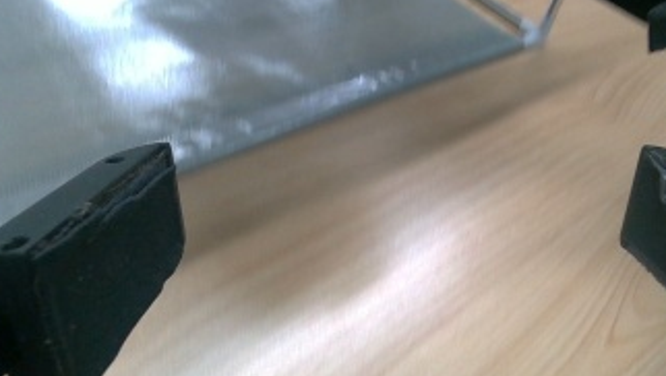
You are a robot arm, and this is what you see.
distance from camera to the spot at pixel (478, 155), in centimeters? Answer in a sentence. I'd say 29.3 centimetres.
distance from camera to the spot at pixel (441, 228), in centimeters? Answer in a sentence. I'd say 25.3 centimetres.
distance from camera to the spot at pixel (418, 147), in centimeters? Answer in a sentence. I'd say 29.2 centimetres.
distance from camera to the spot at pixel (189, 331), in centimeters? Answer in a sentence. I'd say 20.6 centimetres.
